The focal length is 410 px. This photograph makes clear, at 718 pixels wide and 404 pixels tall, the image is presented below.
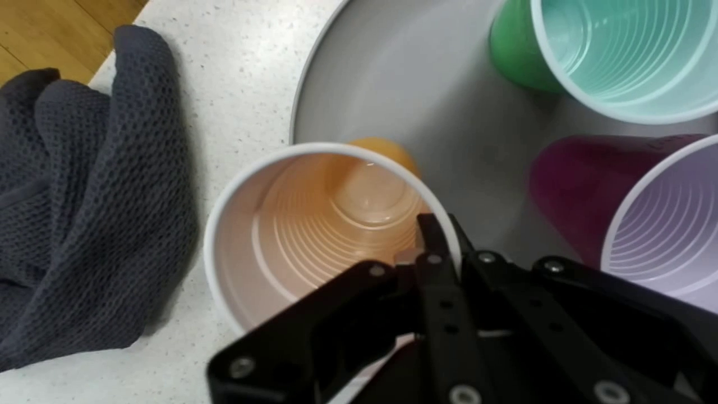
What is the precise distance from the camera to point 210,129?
0.900 ft

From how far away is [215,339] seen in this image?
0.32 meters

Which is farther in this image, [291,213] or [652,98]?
[291,213]

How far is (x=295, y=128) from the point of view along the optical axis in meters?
0.26

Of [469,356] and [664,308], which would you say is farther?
[664,308]

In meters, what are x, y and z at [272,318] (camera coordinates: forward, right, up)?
(0.098, -0.022, -0.029)

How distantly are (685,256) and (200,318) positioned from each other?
31.3 cm

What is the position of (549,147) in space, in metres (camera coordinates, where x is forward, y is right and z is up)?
(0.261, 0.119, 0.031)

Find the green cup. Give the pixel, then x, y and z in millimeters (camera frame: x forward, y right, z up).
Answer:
(611,56), at (220, 133, 75)

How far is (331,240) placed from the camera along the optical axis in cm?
22.8

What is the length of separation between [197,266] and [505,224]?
223 mm

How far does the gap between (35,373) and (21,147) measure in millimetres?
204

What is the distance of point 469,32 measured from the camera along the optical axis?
0.25 m

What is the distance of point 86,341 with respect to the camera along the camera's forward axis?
273 mm

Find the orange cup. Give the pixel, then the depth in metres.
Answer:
[330, 224], 0.233 metres

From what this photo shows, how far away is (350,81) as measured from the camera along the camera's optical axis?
0.849ft

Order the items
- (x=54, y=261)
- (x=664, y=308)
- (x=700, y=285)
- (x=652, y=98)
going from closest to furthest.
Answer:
(x=664, y=308)
(x=652, y=98)
(x=700, y=285)
(x=54, y=261)

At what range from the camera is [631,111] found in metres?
0.15

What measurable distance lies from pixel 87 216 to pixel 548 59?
0.786ft
